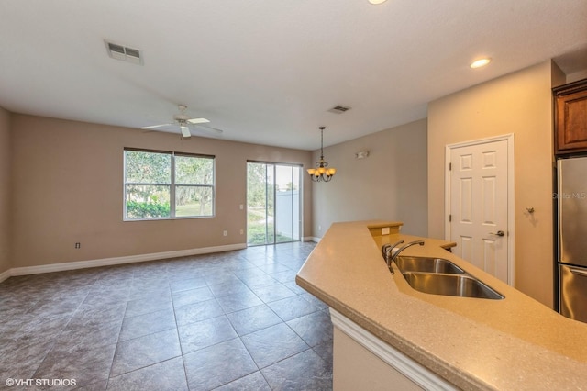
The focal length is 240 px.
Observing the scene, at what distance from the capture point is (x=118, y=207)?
473 cm

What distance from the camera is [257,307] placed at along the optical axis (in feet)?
9.52

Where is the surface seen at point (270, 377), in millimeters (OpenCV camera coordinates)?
(-176, 1369, 1819)

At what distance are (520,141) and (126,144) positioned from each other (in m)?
6.14

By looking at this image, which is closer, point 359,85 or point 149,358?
point 149,358

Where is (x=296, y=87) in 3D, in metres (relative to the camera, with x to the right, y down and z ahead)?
(0.04, -1.35, 3.03)

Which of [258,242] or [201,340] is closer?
[201,340]

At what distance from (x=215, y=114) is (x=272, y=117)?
94cm

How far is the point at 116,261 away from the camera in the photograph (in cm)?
469

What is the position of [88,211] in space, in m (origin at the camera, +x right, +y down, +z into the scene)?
(-3.81, 0.30, 4.50)

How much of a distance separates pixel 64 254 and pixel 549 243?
691 centimetres

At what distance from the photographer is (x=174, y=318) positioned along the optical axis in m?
2.65

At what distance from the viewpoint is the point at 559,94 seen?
2318 millimetres

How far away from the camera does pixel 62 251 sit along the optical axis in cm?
431

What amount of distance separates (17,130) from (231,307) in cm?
467

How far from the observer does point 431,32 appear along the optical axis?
6.57 ft

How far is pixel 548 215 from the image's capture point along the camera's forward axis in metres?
2.38

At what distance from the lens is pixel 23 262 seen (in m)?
4.07

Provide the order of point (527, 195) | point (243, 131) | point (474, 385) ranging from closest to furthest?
point (474, 385), point (527, 195), point (243, 131)

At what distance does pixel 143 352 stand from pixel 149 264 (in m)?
2.97

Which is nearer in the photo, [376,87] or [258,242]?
[376,87]

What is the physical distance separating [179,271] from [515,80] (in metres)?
5.37

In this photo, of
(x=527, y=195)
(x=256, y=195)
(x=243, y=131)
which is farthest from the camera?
(x=256, y=195)
